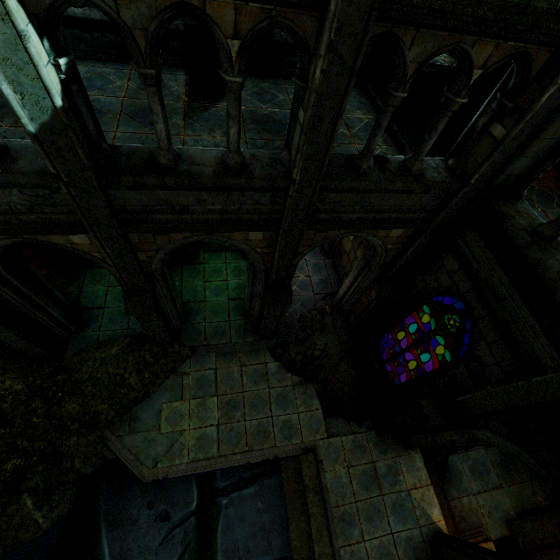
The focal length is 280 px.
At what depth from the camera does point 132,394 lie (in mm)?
8039

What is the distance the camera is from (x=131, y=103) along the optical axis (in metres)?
6.51

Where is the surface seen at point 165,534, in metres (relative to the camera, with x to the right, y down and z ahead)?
(-2.83, 6.31, 6.95)

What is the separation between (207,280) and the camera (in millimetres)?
10258

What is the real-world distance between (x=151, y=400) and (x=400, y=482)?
24.7ft

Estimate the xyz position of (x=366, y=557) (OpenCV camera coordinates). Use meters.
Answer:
(2.17, 6.99, 7.04)

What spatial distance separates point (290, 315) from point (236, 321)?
1.90 metres

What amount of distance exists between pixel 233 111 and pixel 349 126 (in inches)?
189

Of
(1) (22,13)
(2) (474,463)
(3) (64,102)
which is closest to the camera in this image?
(1) (22,13)

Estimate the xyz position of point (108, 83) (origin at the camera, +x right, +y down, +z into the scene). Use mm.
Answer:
(-4174, -4768, 6797)

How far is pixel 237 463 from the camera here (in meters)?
7.75

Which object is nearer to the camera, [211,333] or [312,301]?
[211,333]

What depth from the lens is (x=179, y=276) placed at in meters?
10.2

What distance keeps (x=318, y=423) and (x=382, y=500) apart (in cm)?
253

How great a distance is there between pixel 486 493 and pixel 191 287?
11.5 metres

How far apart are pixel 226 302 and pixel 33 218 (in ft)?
20.2

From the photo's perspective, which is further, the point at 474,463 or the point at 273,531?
the point at 474,463

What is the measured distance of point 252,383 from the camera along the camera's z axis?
8859 mm

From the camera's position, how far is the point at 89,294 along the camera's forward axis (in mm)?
9320

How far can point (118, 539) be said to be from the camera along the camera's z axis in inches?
267

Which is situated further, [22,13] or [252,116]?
[252,116]

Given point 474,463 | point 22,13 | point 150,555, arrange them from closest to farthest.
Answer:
point 22,13, point 150,555, point 474,463

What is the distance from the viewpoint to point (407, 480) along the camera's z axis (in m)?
8.08
